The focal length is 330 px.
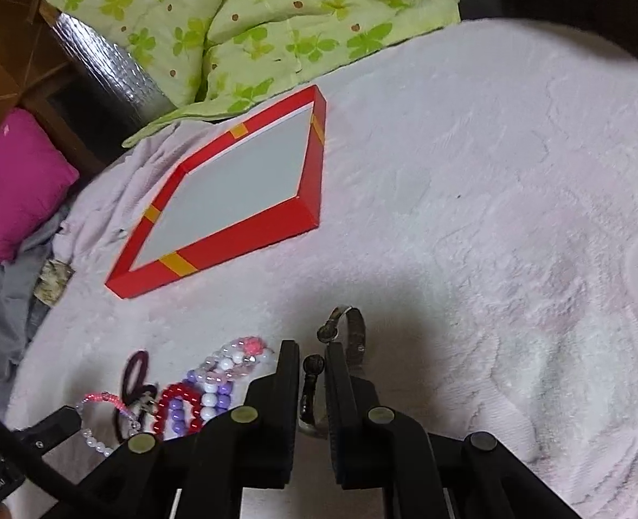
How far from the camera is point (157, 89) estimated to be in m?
0.844

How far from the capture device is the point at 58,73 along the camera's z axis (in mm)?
695

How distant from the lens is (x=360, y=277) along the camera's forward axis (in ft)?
0.685

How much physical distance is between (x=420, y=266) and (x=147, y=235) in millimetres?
366

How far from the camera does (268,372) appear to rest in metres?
0.194

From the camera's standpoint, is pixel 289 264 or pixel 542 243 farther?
pixel 289 264

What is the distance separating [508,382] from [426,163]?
0.585 ft

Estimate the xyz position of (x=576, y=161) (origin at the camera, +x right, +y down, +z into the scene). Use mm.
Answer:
(186, -70, 180)

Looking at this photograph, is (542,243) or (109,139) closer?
(542,243)

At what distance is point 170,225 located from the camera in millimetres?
392

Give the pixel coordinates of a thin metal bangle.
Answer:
[354,324]

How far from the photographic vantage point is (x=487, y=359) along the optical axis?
0.142 m

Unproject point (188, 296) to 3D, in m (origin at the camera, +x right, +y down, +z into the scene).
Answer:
(-0.119, 0.034, 0.288)

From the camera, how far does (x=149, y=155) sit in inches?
21.25

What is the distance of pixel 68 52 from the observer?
2.299ft

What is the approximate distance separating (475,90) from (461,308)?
0.806 ft

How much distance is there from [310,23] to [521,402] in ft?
2.466

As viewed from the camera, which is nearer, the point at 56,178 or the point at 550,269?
the point at 550,269
